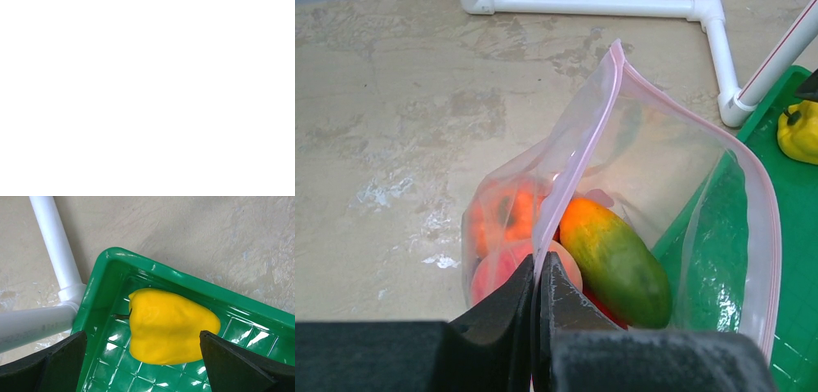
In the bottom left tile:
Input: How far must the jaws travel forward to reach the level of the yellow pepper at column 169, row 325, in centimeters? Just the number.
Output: 1.6
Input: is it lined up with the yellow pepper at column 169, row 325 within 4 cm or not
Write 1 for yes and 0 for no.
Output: 1
